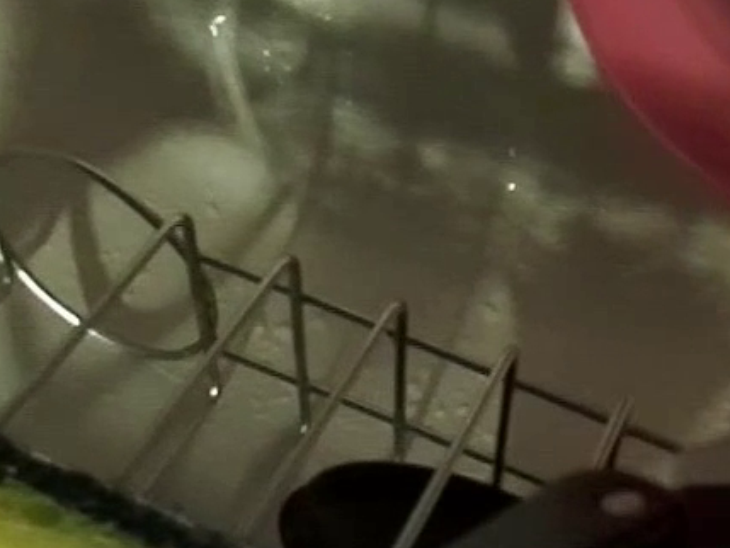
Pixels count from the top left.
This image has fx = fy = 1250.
The point at [547, 322] lies at roughly 307 millimeters from the camera.
From the point at [24, 75] to the point at [630, 150] it is 142 millimeters.
The distance between the camera and the point at [133, 445] comes out to 291 millimeters.
The direct distance between the point at [63, 417] and the point at [451, 473] works out to 111 millimeters.
The point at [159, 205] has a depth from the camera of 326 millimeters.
Relative to the camera, the point at [630, 150] sits at a depth of 290 millimeters.
Comparing the point at [451, 473] and the point at [63, 417], the more distant object is the point at [63, 417].
From the viewpoint of this photo, the point at [24, 75] is 309 millimeters away.
